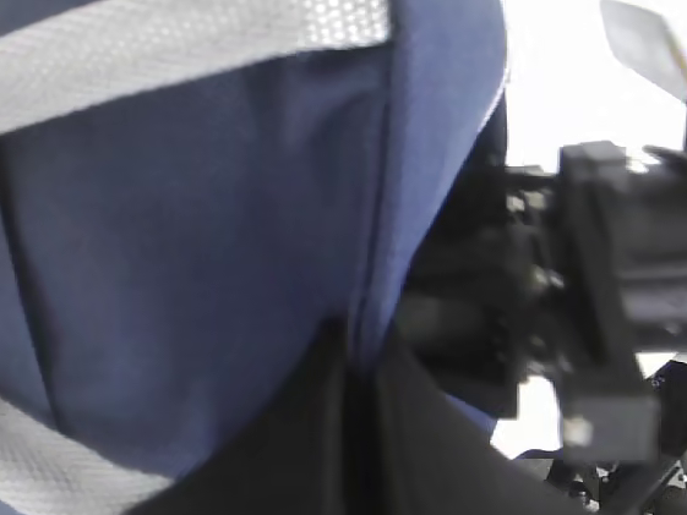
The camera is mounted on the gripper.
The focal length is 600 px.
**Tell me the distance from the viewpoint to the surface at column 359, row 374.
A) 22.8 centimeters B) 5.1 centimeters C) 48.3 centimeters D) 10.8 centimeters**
D

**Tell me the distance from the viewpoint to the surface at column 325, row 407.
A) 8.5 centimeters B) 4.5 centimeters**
A

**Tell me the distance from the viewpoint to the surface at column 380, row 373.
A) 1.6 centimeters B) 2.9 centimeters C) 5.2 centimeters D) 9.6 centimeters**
D

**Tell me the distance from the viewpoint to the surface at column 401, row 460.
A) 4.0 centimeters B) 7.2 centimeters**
B

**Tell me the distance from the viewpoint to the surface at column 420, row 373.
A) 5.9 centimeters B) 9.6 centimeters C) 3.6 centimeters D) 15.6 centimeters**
B

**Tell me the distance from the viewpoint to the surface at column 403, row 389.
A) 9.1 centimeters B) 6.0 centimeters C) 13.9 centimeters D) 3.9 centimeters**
A

